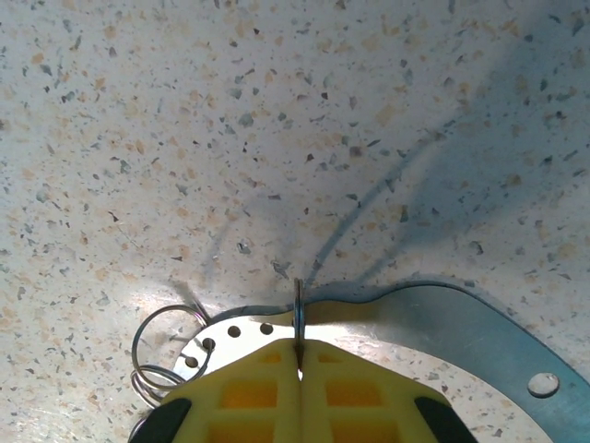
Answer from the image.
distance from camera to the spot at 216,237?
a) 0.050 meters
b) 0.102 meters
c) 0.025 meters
b
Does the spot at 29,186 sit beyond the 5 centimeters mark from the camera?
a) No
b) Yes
b
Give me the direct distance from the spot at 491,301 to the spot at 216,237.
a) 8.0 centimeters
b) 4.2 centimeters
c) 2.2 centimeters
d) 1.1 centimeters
a
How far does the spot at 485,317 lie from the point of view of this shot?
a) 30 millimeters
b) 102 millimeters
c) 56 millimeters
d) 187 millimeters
b
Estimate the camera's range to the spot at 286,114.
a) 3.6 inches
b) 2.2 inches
a
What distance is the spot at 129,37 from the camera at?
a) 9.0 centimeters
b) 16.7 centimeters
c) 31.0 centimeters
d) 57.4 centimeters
a
